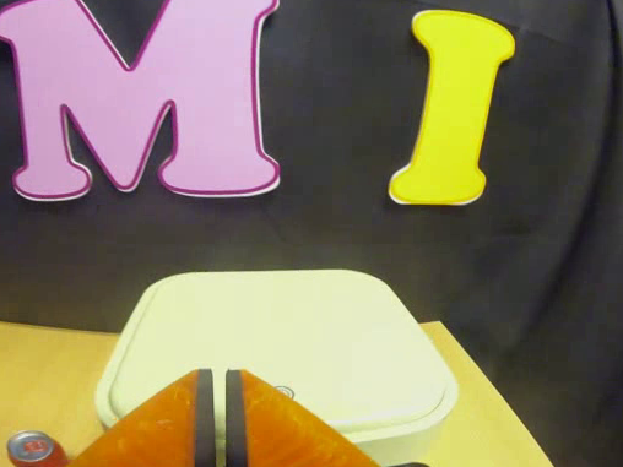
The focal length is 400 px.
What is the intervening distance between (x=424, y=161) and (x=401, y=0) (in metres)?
0.234

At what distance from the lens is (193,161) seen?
448 mm

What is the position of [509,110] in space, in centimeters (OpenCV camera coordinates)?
(29.4, -18.4, 48.8)

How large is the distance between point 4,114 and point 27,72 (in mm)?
72

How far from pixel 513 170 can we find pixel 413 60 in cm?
24.9

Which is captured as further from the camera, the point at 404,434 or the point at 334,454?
the point at 404,434

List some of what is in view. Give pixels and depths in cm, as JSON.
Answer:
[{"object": "can", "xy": [34, 449], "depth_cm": 26.5}]

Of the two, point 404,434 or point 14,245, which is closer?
point 404,434

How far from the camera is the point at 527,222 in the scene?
60.1 cm

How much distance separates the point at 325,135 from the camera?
46.5cm

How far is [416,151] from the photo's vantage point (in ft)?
1.622

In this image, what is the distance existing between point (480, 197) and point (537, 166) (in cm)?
12.5

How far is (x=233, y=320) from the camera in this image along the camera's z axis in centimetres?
25.8

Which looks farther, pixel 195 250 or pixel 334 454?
pixel 195 250

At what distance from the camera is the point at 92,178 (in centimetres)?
43.5

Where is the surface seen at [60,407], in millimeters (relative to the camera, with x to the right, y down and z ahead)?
(-339, 300, 434)

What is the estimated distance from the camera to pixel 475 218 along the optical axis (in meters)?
0.575

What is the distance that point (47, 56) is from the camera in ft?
1.109
